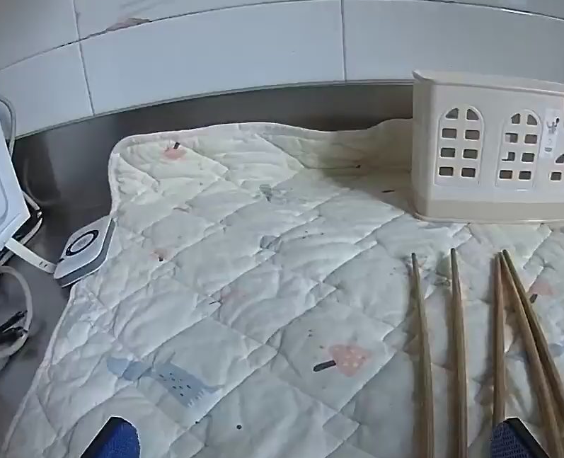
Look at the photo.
[request] Order the quilted mat at (255,337) and the wooden chopsticks at (460,386) by distance to the camera: which is closest?
[reply] Closer: the wooden chopsticks
[request] Order the point at (232,227) and the point at (555,336) by distance to the camera: which is closest?
[reply] Closer: the point at (555,336)
[request] Order the point at (410,61) and the point at (441,128) by distance to the camera: which is closest?
[reply] Closer: the point at (441,128)
[request] Order the point at (442,88) and the point at (121,334) by distance to the camera: which is closest?
[reply] Closer: the point at (121,334)
[request] Estimate the camera's range to the point at (301,258). No need to be exact.
[reply] I'd estimate 375 millimetres.
[request] Can you measure the point at (442,88) to the wooden chopsticks at (460,386)? No need to be exact.
[reply] 255 millimetres or so.
